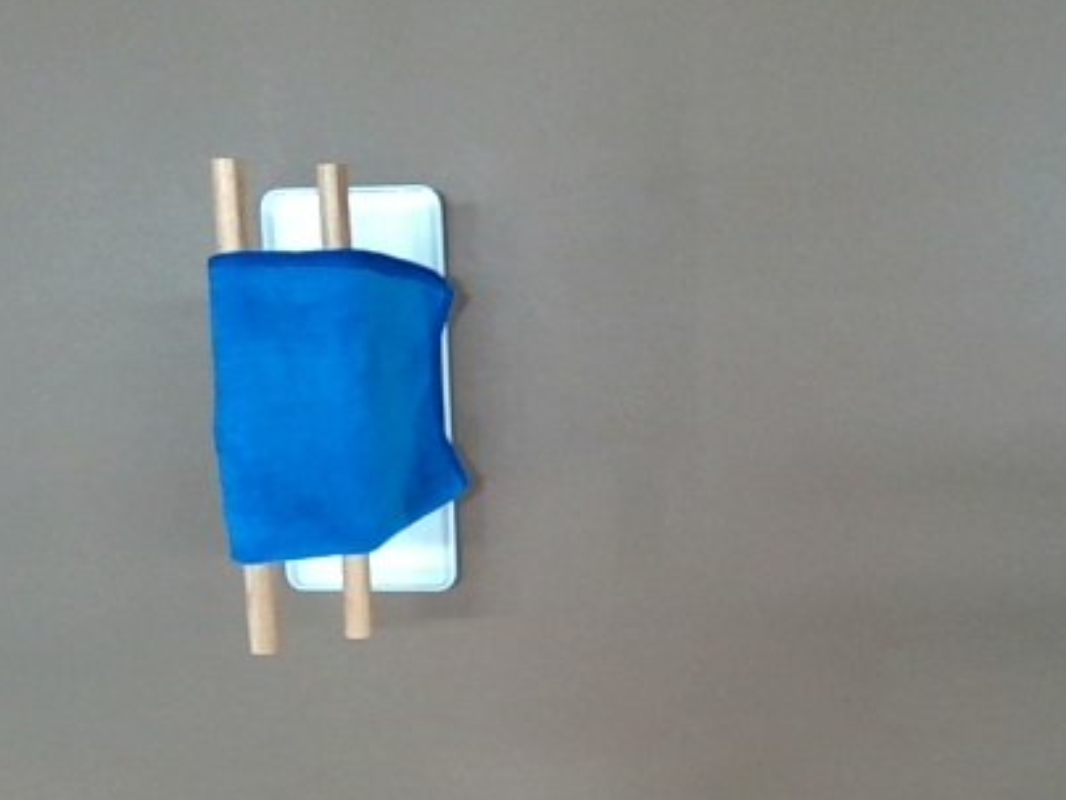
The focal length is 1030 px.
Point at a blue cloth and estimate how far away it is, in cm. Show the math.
Position in the image: (339, 458)
Edges: (323, 253), (348, 553)
Span in pixels = √((348 - 323)² + (553 - 253)²) = 301 px
Real span ≈ 14.9 cm
Distance from the camera = focal length × real span / span in pixels = 1030 × 14.9 / 301 = 51.0 cm
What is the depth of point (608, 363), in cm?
60.9
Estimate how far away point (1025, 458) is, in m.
0.605
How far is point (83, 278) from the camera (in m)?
0.616
